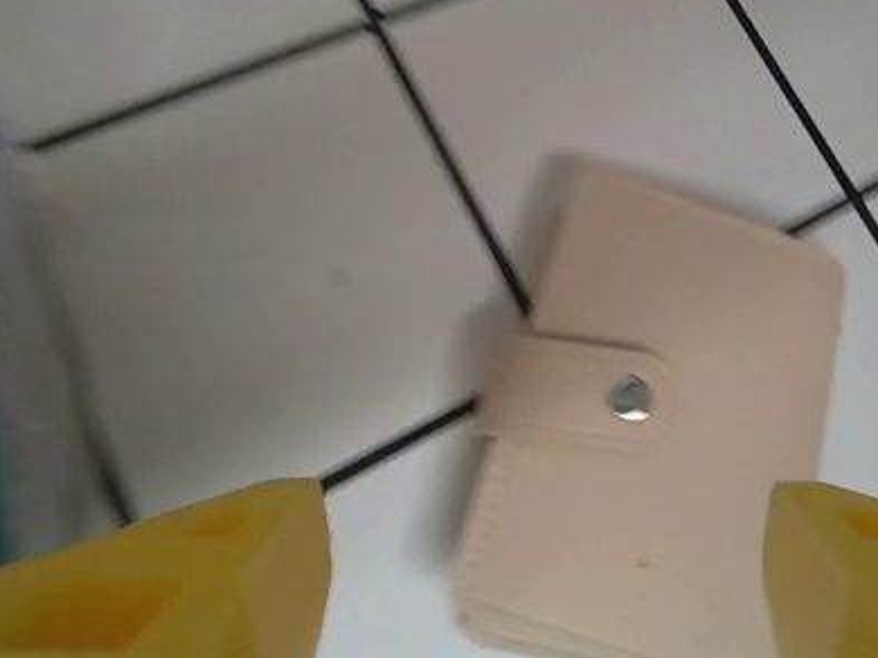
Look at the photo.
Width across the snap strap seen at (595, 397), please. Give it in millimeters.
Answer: 25 millimeters
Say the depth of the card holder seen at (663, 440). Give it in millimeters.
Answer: 214 millimeters
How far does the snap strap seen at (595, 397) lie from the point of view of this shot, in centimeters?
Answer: 21.3 centimeters
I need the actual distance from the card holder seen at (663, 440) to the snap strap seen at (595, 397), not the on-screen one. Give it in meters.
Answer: 0.020 meters
